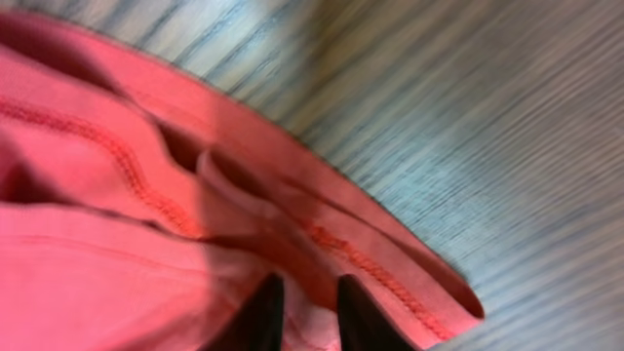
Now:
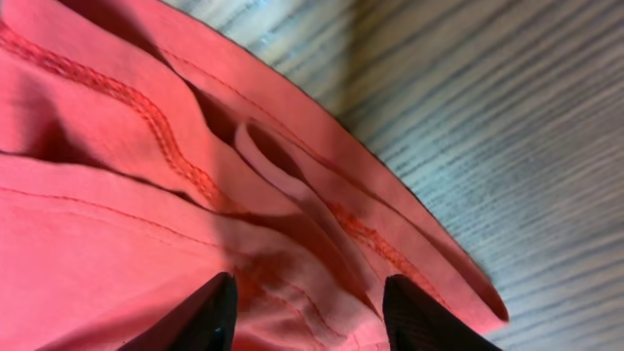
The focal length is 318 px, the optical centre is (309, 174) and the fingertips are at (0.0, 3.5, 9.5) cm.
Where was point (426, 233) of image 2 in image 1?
[396, 239]
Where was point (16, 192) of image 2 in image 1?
out of view
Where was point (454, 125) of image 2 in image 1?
[409, 135]
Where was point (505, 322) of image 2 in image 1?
[480, 319]
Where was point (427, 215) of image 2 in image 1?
[394, 222]
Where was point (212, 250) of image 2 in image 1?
[187, 275]
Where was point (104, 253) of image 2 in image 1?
[82, 287]
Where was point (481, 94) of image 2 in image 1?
[430, 104]
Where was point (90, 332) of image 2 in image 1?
out of view
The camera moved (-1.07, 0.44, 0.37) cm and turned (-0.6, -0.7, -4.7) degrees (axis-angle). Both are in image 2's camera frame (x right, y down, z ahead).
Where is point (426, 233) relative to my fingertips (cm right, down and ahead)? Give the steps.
Match in image 1: (396, 239)
Lens distortion: small
Without the rotation = (396, 239) rotated by (0.6, 0.7, 4.7) degrees = (394, 243)
Parallax in x = 394 − 426 = -32 px
Pixels from centre = 394 − 309 = 85 px
Depth = (focal length × move right − pixels from centre × move ahead) / parallax = (318 × (-1.07) − 85 × 0.37) / (-32) = (-340.26 − 31.45) / (-32) = -371.71 / (-32) = 11.6 cm
Right of the camera = (x − centre x) × depth / focal length = (426 − 309) × 11.6 / 318 = 4.3 cm
Down from the camera = (y − centre y) × depth / focal length = (233 − 174) × 11.6 / 318 = 2.2 cm
Offset = (right, down, depth) − fingertips = (4.3, 2.2, 11.6) − (0.0, 3.5, 9.5) = (4.3, -1.3, 2.1) cm
Would closing now pinch that exact spot? no
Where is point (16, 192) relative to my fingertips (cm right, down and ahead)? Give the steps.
Match in image 1: out of view, so can't triangulate
Depth by eye ≈ 11.4 cm
Right of the camera ≈ -10.7 cm
Down from the camera ≈ 0.7 cm
Offset = (right, down, depth) − fingertips = (-10.7, 0.7, 11.4) − (0.0, 3.5, 9.5) = (-10.7, -2.8, 1.9) cm
Would closing now pinch that exact spot? no
